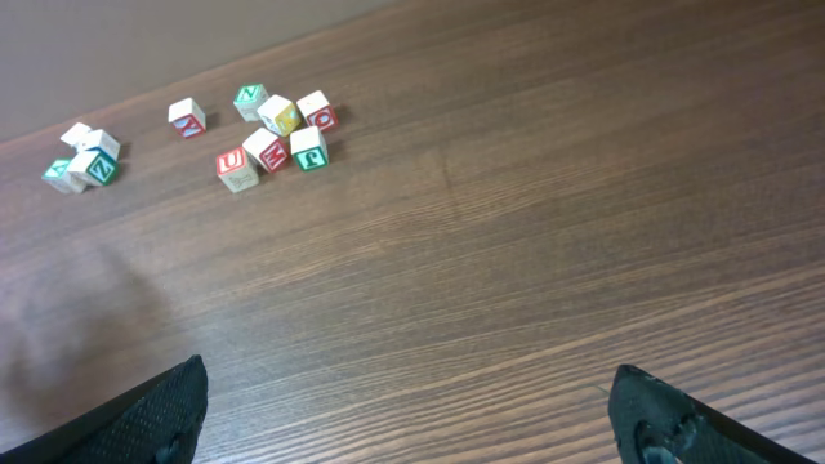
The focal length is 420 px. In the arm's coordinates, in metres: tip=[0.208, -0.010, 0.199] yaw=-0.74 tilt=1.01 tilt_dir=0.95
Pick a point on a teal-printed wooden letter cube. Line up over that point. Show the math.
Teal-printed wooden letter cube: pixel (307, 142)
Going straight down, the gripper lands at: (468, 457)
Offset right in the picture ≈ -0.140 m
Offset up in the picture ≈ 0.279 m
Picture right, in the arm's axes = (cos(yaw), sin(yaw)) = (cos(-0.74), sin(-0.74)) = (0.738, -0.674)
Picture up, in the arm's axes = (-sin(yaw), cos(yaw)) = (0.674, 0.738)
Move = offset right × picture right + offset up × picture up = -0.140 × (0.738, -0.674) + 0.279 × (0.674, 0.738) = (0.085, 0.300) m
Target = tip + move = (0.208, -0.010) + (0.085, 0.300) = (0.293, 0.290) m
Length of the move = √(0.085² + 0.300²) = 0.312 m
Lined up already (within 0.02 m)? 0.312 ≥ 0.02, so no
